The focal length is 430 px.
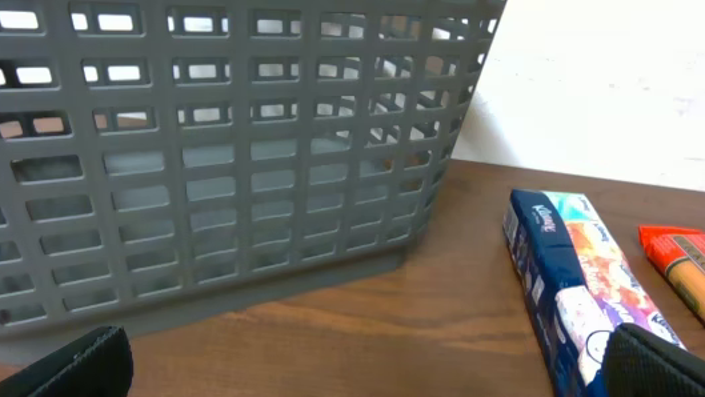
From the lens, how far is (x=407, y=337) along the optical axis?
1.044 ft

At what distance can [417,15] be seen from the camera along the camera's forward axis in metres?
0.24

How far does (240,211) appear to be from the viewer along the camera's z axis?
0.26m

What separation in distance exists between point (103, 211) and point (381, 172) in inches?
6.60

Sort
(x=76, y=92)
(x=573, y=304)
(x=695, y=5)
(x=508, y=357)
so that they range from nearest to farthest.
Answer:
1. (x=76, y=92)
2. (x=573, y=304)
3. (x=508, y=357)
4. (x=695, y=5)

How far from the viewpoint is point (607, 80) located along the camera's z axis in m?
0.55

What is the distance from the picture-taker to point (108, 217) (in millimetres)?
230

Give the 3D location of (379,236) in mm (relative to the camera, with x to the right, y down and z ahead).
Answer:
(21, 30, 338)

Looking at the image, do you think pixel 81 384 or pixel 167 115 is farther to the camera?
pixel 167 115

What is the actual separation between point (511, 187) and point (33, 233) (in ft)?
1.63

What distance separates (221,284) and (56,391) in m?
0.23

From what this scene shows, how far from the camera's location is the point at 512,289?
37.7 cm

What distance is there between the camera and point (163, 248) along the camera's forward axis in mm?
259

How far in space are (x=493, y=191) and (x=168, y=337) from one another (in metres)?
0.40

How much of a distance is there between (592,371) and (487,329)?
10.1 cm

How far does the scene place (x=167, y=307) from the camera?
0.29 meters

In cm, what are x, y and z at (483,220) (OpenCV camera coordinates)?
(14.5, 2.4, 47.5)

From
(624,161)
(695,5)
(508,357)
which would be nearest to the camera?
(508,357)

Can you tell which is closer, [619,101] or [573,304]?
[573,304]

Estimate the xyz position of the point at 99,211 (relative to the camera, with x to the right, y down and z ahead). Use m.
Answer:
(-0.130, 0.007, 0.227)

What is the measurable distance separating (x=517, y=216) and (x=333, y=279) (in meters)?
0.18

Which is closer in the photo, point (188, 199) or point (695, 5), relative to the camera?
point (188, 199)

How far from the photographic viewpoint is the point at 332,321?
326mm
